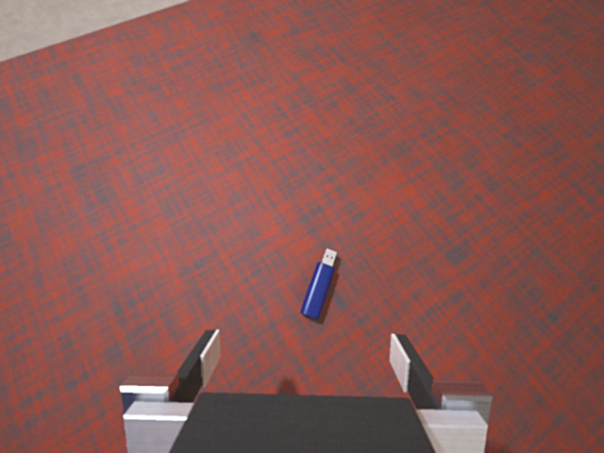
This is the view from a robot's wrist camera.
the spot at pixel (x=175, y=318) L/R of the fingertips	left
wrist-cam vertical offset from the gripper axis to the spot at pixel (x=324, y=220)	5cm up
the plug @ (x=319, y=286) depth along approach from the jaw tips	7cm
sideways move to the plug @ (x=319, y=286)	1cm to the right
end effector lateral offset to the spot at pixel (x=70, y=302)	17cm to the left
